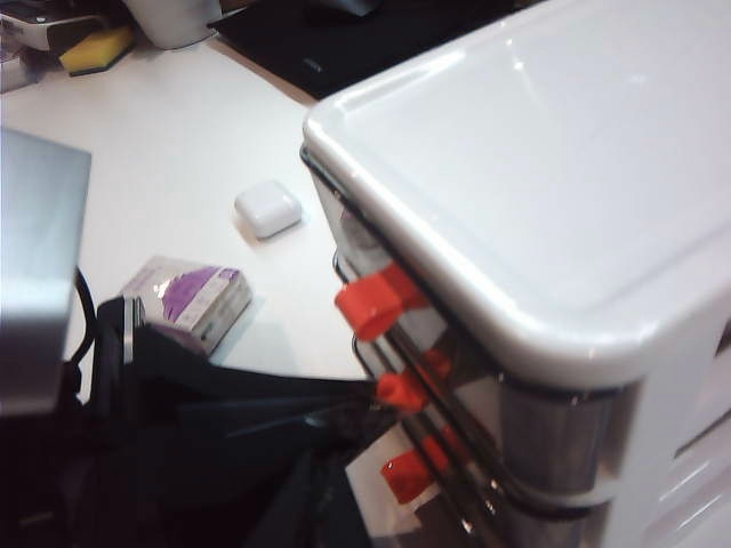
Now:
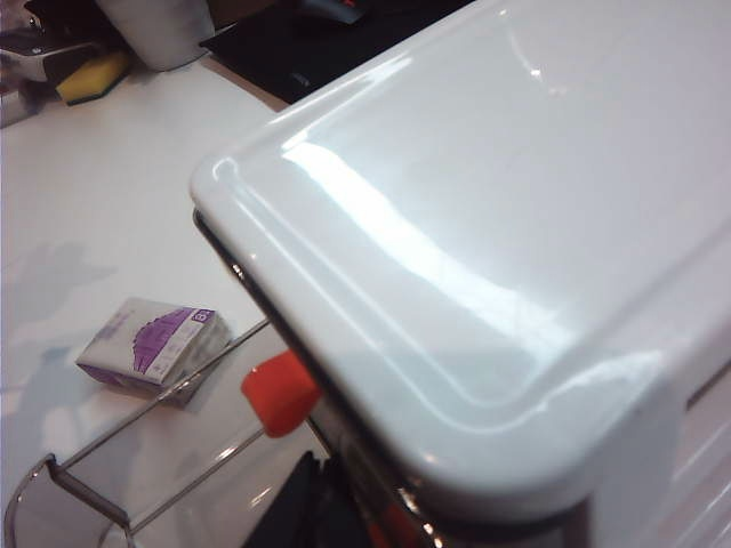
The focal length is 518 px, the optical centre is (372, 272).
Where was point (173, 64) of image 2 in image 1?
[179, 43]
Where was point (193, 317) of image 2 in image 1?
[220, 275]
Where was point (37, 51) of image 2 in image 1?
[40, 20]
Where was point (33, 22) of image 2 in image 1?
out of view
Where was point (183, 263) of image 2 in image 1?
[199, 229]
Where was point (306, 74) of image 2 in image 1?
[319, 61]
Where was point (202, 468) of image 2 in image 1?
hidden
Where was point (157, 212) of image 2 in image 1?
[170, 182]
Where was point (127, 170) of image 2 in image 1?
[136, 141]
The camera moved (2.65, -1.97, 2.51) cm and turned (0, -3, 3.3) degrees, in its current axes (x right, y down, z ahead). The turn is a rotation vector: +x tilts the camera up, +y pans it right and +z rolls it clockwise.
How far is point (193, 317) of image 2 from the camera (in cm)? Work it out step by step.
Match in image 1: (220, 275)
Lens distortion: small
With the camera's turn undone = (220, 275) rotated by (0, 3, -3.3) degrees = (249, 283)
Parallax in x = 249 - 193 = 56 px
Pixels from centre = 249 - 372 = -123 px
Depth = (focal length * move right - pixels from centre * move ahead) / parallax = (518 * 2.65 - (-123) * 2.51) / 56 = (1372.7 - (-308.73)) / 56 = 1681.43 / 56 = 30.0 cm
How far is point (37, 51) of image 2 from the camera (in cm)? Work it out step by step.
Match in image 1: (40, 20)
Lens distortion: small
With the camera's turn undone = (40, 20) rotated by (0, 3, -3.3) degrees = (64, 46)
Parallax in x = 64 - 37 = 27 px
Pixels from centre = 64 - 372 = -308 px
Depth = (focal length * move right - pixels from centre * move ahead) / parallax = (518 * 2.65 - (-308) * 2.51) / 27 = (1372.7 - (-773.08)) / 27 = 2145.78 / 27 = 79.5 cm
